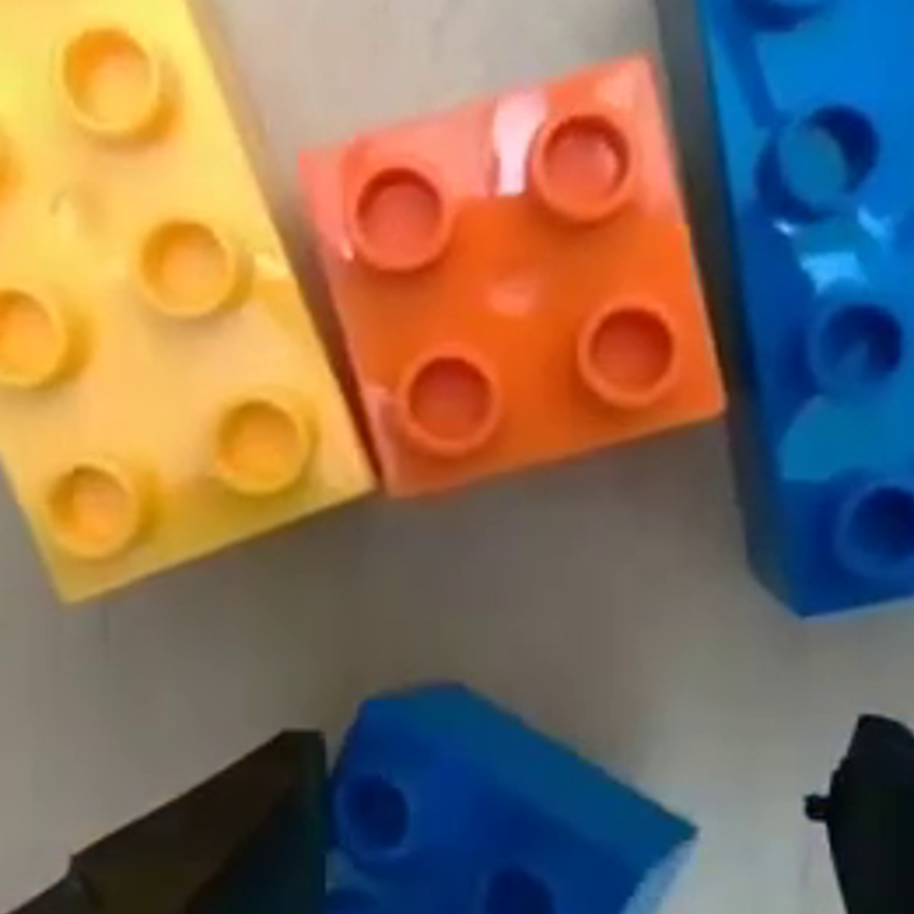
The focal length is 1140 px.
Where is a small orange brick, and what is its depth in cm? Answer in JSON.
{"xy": [520, 267], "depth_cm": 9.5}
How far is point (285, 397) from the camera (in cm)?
9.5
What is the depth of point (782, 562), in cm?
10.2
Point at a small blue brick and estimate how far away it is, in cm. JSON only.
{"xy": [485, 898], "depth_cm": 10.3}
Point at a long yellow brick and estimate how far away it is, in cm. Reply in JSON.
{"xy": [61, 260], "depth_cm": 9.5}
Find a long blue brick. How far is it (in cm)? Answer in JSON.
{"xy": [908, 260], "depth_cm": 9.4}
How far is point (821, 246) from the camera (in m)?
0.094
